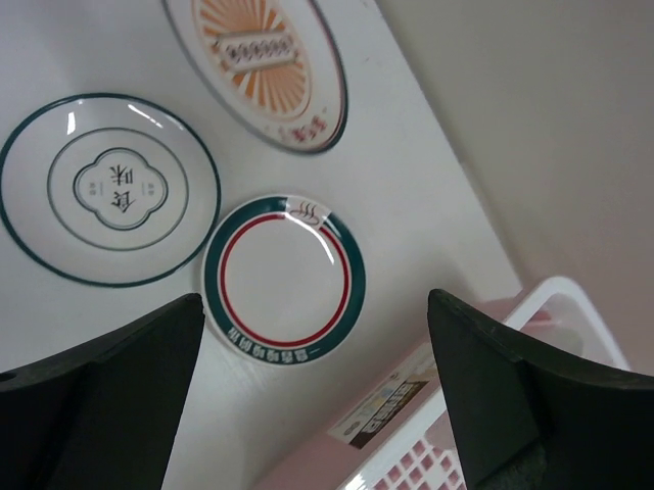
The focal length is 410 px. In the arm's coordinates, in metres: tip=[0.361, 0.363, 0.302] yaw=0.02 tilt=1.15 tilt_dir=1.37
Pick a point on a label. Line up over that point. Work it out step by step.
Label: pixel (378, 408)
Spot straight below the gripper: (198, 325)
Gap right in the image ~ 0.155 m
Gap up in the image ~ -0.076 m
Image right, in the arm's axes = (cos(yaw), sin(yaw)) = (cos(0.02), sin(0.02)) = (1.000, 0.020)
Image up, in the arm's axes = (-sin(yaw), cos(yaw)) = (-0.020, 1.000)
Move = gap right * image right + gap up * image up = 0.155 * (1.000, 0.020) + (-0.076) * (-0.020, 1.000) = (0.157, -0.073) m
New position = tip + move = (0.361, 0.363) + (0.157, -0.073) = (0.518, 0.290) m
Length of the move = sqrt(0.157**2 + (-0.073)**2) = 0.173 m
Already lined up (within 0.02 m)? 0.173 >= 0.02, so no
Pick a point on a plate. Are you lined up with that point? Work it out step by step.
Plate: pixel (109, 186)
Spot straight below the gripper: (198, 325)
Gap right in the image ~ -0.089 m
Gap up in the image ~ 0.125 m
Image right, in the arm's axes = (cos(yaw), sin(yaw)) = (cos(0.02), sin(0.02)) = (1.000, 0.020)
Image up, in the arm's axes = (-sin(yaw), cos(yaw)) = (-0.020, 1.000)
Move = gap right * image right + gap up * image up = -0.089 * (1.000, 0.020) + 0.125 * (-0.020, 1.000) = (-0.091, 0.123) m
New position = tip + move = (0.361, 0.363) + (-0.091, 0.123) = (0.270, 0.486) m
Length of the move = sqrt((-0.091)**2 + 0.123**2) = 0.153 m
Lined up (within 0.02 m)? 0.153 >= 0.02, so no
